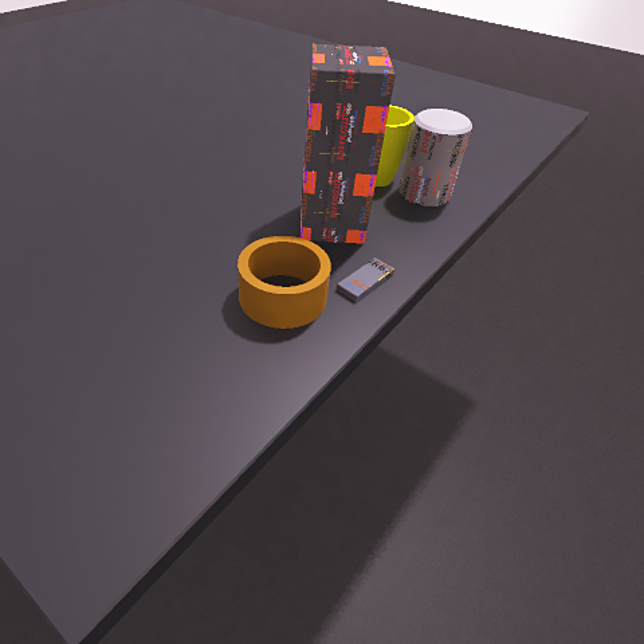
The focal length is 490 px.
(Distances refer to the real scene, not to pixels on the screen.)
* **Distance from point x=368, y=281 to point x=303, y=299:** 0.10 metres
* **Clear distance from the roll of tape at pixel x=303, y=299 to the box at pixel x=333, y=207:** 0.06 metres
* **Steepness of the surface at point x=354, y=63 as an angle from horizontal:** 0°
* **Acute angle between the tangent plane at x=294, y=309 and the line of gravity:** 0°
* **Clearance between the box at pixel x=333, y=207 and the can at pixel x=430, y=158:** 0.07 metres
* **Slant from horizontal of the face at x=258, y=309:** 90°
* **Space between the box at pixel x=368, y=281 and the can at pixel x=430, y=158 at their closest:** 0.15 metres
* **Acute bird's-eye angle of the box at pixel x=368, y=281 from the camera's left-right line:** 48°
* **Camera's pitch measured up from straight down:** 45°
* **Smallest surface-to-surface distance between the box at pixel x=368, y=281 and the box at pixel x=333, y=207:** 0.04 metres
